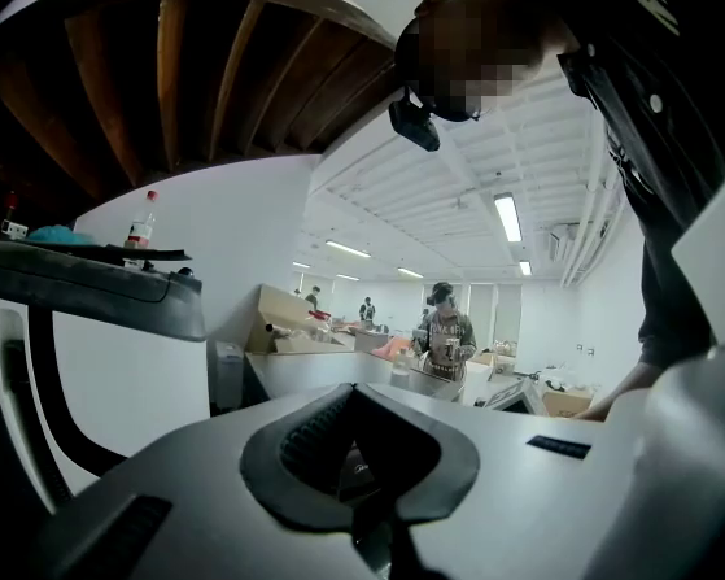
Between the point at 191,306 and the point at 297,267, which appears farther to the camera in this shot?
the point at 297,267

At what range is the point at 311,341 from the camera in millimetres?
1056

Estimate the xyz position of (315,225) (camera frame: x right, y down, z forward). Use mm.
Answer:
(-926, -1301, 3716)

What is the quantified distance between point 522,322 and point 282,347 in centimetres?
600.6

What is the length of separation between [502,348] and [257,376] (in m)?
6.33

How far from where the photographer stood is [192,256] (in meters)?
1.08

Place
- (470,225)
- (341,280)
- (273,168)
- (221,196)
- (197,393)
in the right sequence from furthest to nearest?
(341,280)
(470,225)
(273,168)
(221,196)
(197,393)

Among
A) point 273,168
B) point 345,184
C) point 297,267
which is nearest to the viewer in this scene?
point 273,168

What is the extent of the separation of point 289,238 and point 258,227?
0.30 meters

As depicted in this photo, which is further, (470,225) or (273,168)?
(470,225)

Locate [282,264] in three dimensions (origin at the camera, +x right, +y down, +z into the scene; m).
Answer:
(-0.697, -0.226, 1.603)

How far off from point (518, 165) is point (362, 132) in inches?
50.38

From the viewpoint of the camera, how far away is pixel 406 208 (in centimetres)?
272.3

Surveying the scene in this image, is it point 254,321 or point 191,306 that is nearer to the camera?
point 191,306

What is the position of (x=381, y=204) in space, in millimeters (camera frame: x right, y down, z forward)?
(294, -1259, 2726)

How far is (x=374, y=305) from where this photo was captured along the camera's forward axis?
5.42 metres

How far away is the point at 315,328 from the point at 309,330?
48 millimetres

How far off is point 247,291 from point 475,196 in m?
2.35

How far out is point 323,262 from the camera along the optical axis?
196.95 inches

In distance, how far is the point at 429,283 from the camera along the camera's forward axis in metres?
4.89

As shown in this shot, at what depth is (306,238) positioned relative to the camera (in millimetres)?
4218

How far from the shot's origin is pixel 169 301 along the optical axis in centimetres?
23.4

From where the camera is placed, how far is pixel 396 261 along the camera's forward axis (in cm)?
486.4
